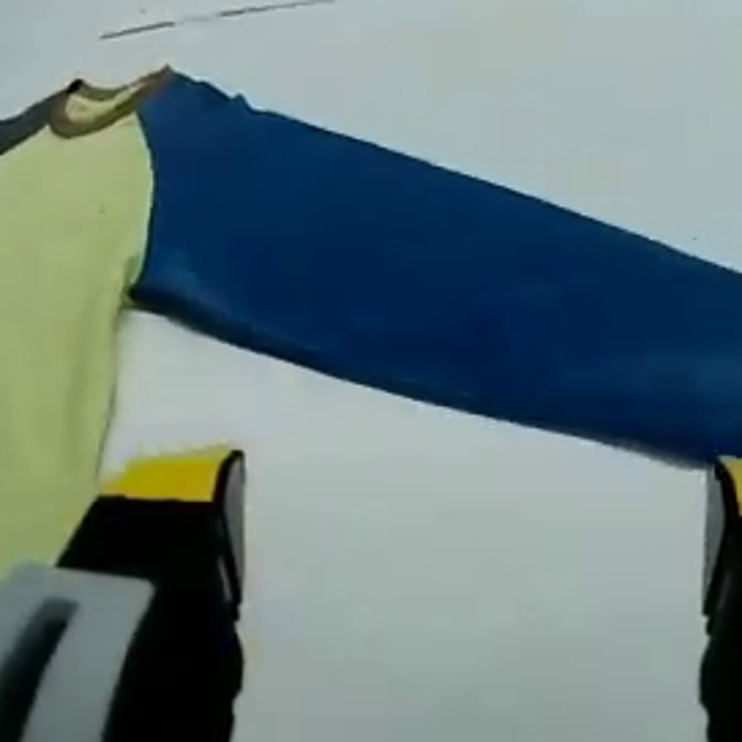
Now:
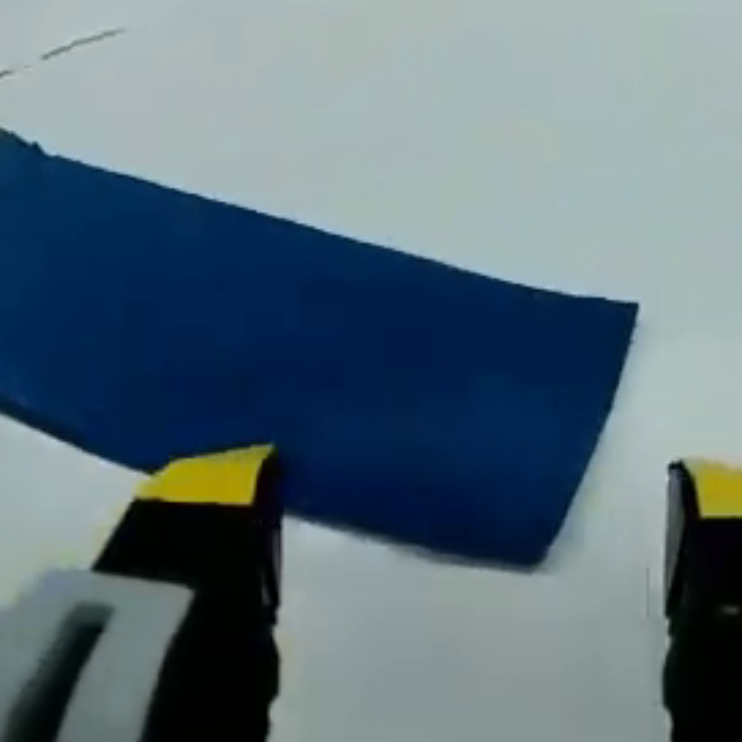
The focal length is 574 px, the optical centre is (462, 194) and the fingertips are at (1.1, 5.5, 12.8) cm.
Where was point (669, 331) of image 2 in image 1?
out of view
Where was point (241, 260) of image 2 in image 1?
[454, 218]
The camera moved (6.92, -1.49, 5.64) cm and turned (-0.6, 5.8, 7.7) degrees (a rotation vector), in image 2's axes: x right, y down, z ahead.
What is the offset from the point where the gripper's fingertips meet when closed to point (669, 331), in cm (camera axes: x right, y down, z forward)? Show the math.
In image 1: out of view, so can't triangulate
Depth ≈ 16.7 cm
Right of the camera ≈ 6.4 cm
Down from the camera ≈ 4.3 cm
Offset = (right, down, depth) - fingertips = (6.4, 4.3, 16.7) - (1.1, 5.5, 12.8) = (5.3, -1.2, 3.9) cm
Would closing now pinch that exact spot? no
